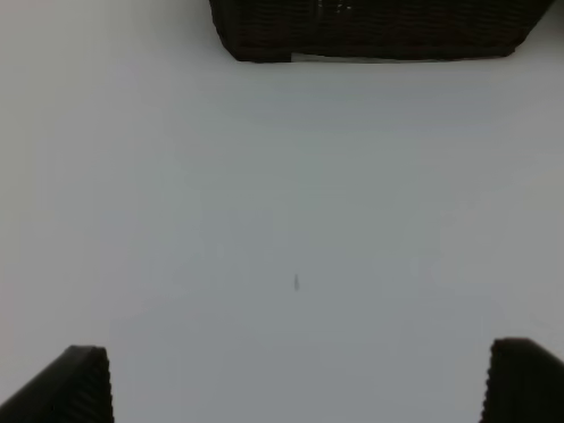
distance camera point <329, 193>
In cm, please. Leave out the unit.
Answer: 47.6
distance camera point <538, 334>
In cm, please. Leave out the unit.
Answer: 42.4
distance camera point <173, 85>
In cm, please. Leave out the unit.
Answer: 52.4
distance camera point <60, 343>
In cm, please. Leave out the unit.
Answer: 40.2
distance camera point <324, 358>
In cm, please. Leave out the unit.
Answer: 40.7
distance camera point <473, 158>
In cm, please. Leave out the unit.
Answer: 50.3
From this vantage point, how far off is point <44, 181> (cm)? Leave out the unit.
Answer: 46.6
